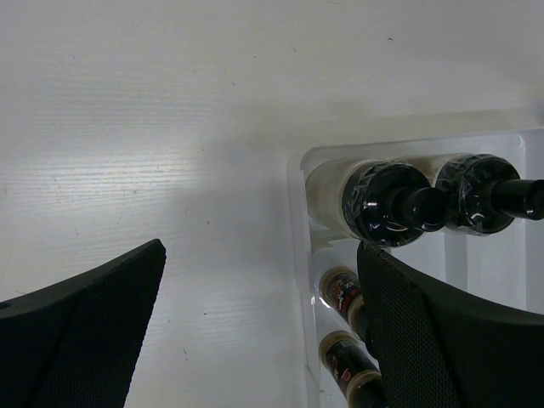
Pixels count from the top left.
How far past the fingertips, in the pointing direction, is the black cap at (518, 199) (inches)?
1.9 in or so.
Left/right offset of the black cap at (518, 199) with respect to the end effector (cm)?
15.4 cm to the right, roughly.
